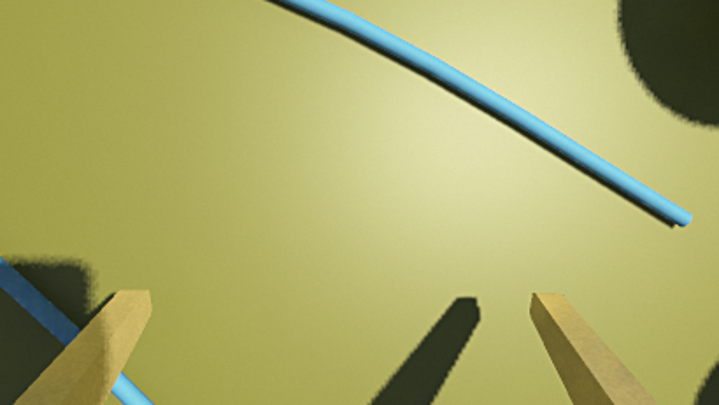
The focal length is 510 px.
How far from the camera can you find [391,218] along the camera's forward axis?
144 millimetres

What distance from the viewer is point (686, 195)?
158mm

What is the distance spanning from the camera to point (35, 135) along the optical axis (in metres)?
0.131

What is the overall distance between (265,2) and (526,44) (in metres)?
0.077

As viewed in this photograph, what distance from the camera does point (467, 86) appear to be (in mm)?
143

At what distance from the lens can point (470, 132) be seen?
0.486 feet

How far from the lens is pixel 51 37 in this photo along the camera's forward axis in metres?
0.132

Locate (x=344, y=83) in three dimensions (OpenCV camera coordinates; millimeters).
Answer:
(-4, -34, 143)

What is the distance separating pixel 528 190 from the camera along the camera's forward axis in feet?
0.494

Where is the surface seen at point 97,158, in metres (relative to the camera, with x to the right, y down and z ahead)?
(-0.069, -0.012, 0.133)

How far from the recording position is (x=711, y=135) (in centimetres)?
16.0

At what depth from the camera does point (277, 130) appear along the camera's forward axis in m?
0.140

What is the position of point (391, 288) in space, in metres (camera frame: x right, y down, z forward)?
(0.009, 0.024, 0.144)

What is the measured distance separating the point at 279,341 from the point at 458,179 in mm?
68

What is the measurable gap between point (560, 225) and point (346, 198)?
0.212 ft
